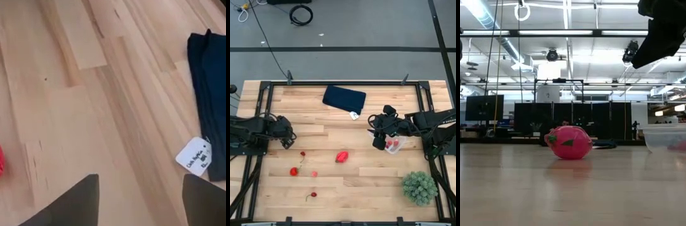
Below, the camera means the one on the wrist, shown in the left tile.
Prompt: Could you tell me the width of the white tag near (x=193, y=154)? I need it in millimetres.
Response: 36 mm

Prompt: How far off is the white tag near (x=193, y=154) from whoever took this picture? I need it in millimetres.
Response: 314 mm

